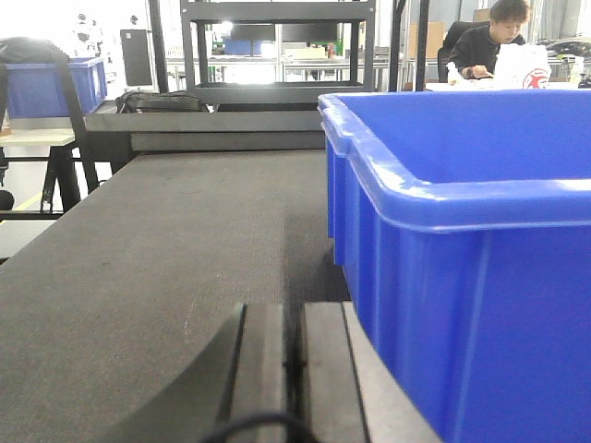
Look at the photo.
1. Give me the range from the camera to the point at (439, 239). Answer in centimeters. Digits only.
19.4
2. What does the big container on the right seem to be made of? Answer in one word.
Plastic
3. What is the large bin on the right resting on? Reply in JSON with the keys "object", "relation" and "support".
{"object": "large blue bin", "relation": "on", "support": "dark flat surface"}
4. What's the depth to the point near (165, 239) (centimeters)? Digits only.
57.6
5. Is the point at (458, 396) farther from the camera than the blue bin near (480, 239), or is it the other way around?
point at (458, 396)
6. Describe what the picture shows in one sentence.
A large blue plastic bin sits on a dark flat surface in a workshop-like room, with metal frames, tables and a person with dark hair in the background.
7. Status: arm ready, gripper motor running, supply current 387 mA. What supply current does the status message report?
387 mA
